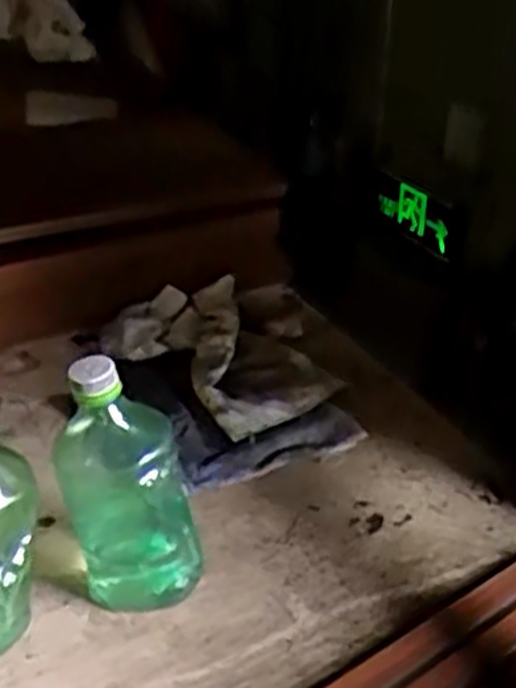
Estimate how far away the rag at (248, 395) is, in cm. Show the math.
Edge pixels: (166, 285), (267, 472)
Actual size ≈ 21.2 cm
Size in pixels = √((267 - 166)² + (472 - 285)²) = 213 px
Focal length ≈ 890 px
Depth = focal length · actual size / size in pixels = 890 · 21.2 / 213 = 88.6 cm
